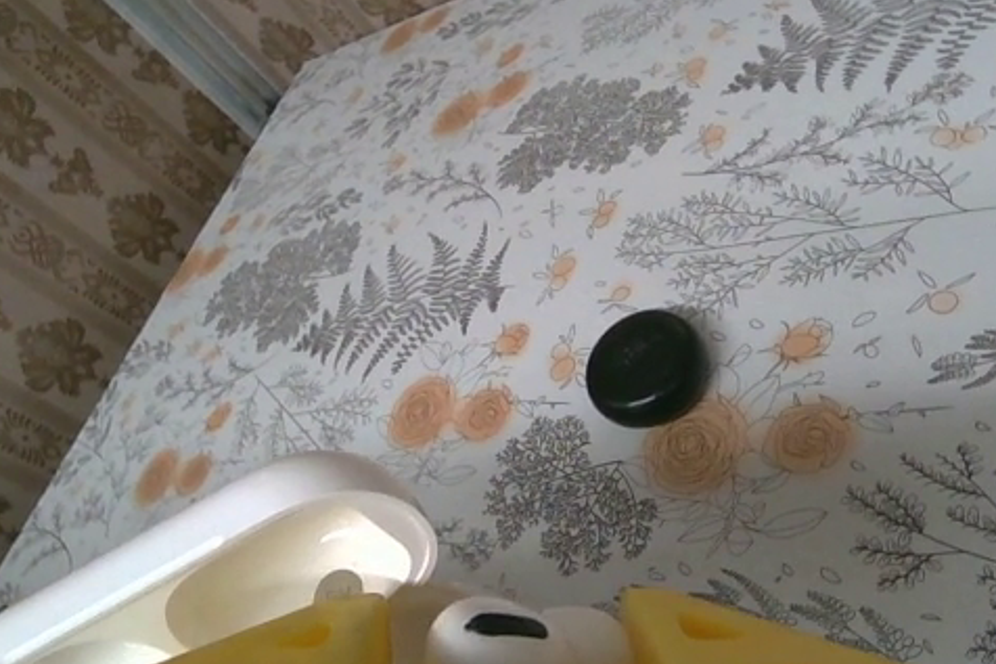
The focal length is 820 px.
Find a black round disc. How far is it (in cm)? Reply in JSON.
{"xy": [647, 371], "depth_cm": 30.8}
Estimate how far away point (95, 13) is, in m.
0.74
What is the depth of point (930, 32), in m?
0.35
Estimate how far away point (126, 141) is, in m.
0.75
